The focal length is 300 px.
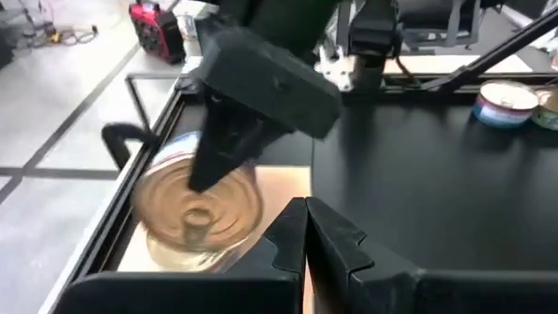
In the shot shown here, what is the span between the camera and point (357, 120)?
530mm

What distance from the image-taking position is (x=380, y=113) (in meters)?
0.540

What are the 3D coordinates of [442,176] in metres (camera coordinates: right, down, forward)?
(0.235, 0.027, 0.431)

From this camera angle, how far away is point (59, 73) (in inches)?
100.20

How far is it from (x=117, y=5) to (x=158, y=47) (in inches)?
71.82

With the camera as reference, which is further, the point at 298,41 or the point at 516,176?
the point at 516,176

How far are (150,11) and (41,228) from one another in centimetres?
183.7

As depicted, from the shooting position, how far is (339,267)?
6.6 centimetres

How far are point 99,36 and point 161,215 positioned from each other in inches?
142.16

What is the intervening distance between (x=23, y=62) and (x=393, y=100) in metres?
3.387

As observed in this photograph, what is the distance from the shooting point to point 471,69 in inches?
20.64

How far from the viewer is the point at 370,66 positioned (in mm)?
542

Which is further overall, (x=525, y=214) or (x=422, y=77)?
(x=422, y=77)

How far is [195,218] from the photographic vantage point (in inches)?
8.01

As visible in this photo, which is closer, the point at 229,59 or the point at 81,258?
the point at 229,59

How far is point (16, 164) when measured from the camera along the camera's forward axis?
68.14 inches

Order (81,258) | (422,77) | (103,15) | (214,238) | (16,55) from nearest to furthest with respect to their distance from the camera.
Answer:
(214,238), (81,258), (422,77), (16,55), (103,15)

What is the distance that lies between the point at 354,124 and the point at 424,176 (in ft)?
0.477

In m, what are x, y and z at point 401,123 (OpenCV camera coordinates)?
(0.211, -0.057, 0.518)

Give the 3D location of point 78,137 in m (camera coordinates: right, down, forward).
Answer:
(-1.257, -0.120, 1.887)

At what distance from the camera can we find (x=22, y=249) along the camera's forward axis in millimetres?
1325

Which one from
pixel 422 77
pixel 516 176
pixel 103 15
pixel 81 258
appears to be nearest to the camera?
pixel 81 258

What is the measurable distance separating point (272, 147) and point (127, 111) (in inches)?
75.25
